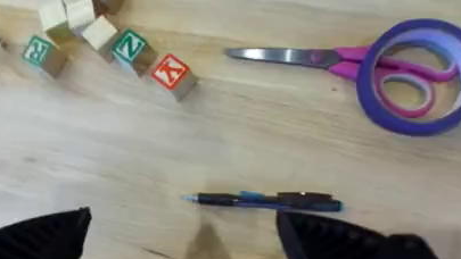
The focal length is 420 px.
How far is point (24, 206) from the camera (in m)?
0.446
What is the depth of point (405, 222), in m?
0.357
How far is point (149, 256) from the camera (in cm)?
40.2
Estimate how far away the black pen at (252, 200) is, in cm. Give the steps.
Actual size: about 13.8 cm
Opposite edges: (189, 200), (341, 202)
Size in pixels = sqrt((341 - 189)^2 + (202 - 200)^2) = 152 px
Distance from the camera = focal length * actual size / size in pixels = 420 * 13.8 / 152 = 38.1 cm
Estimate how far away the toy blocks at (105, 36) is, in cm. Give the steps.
Actual size: about 3.2 cm
Opposite edges: (93, 49), (115, 27)
Size in pixels = sqrt((115 - 93)^2 + (49 - 27)^2) = 31 px
Distance from the camera = focal length * actual size / size in pixels = 420 * 3.2 / 31 = 43.4 cm
